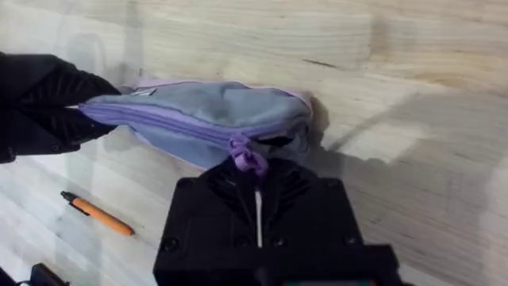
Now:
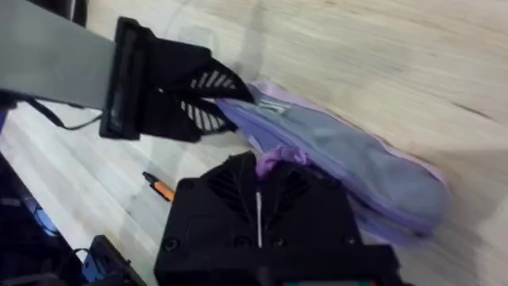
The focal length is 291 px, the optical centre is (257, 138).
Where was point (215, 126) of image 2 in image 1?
[86, 131]
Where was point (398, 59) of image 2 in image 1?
[253, 28]
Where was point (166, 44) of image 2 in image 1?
[7, 60]
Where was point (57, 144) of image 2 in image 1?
out of view
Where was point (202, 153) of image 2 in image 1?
[110, 161]
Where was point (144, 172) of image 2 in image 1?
[62, 192]
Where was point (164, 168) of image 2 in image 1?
[81, 183]
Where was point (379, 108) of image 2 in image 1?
[246, 79]
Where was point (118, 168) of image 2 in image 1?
[41, 193]
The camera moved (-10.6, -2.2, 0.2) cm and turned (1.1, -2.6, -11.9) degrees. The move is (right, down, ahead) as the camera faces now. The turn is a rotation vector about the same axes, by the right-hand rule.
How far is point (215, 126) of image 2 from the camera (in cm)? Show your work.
In image 1: (86, 131)
Lens distortion: small
With the camera's turn undone = (86, 131) rotated by (-1.1, 2.6, 11.9) degrees = (108, 104)
Disparity in x = 108 - 215 = -107 px
Pixels from centre = 108 - 257 = -149 px
Depth = (focal length * move right - pixels from centre * move ahead) / disparity = (291 * (-10.6) - (-149) * 0.2) / (-107) = (-3084.6 - (-29.8)) / (-107) = -3054.8 / (-107) = 28.5 cm
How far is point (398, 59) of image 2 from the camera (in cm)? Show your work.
In image 1: (253, 28)
Lens distortion: small
With the camera's turn undone = (253, 28) rotated by (-1.1, 2.6, 11.9) degrees = (288, 37)
Disparity in x = 288 - 398 = -110 px
Pixels from centre = 288 - 257 = 31 px
Depth = (focal length * move right - pixels from centre * move ahead) / disparity = (291 * (-10.6) - 31 * 0.2) / (-110) = (-3084.6 - 6.2) / (-110) = -3090.8 / (-110) = 28.1 cm
